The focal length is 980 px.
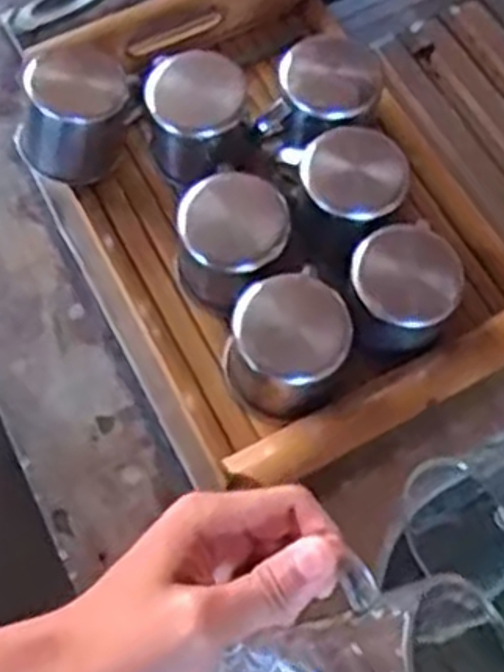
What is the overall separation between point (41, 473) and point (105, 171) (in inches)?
7.70

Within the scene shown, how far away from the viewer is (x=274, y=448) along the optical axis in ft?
1.817

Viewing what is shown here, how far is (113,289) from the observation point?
2.146 feet

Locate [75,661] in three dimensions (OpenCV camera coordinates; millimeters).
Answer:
(-66, 120, 381)

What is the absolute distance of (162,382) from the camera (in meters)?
0.604

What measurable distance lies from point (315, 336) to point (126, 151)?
7.85 inches

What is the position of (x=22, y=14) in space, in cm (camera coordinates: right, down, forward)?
(-16.4, -22.8, 67.7)

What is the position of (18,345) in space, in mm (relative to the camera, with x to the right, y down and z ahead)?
(-147, 5, 622)

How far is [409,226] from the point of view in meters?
0.569

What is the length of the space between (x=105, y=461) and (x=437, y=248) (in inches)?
9.13

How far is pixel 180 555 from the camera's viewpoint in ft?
1.291

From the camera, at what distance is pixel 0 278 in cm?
63.9

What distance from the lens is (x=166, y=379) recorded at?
60.7 cm

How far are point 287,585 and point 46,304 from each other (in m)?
0.305

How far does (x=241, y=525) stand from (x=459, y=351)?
0.222 m

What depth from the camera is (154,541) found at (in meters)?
0.400

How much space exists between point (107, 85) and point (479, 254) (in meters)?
0.261

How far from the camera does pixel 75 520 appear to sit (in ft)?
1.891
